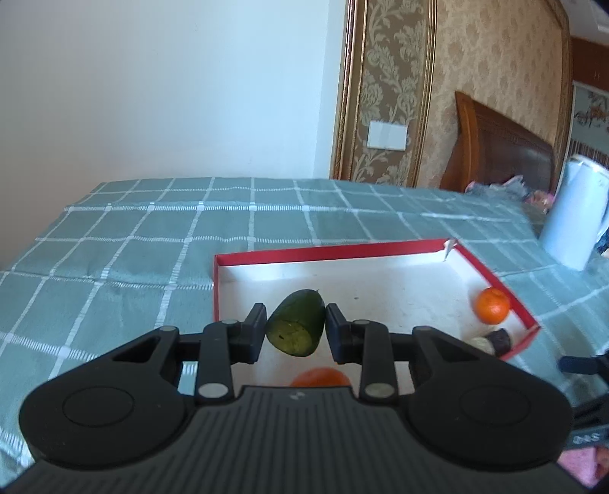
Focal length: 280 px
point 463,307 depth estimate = 288 millimetres
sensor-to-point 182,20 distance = 550 millimetres
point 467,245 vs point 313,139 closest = point 467,245
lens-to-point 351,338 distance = 100 millimetres
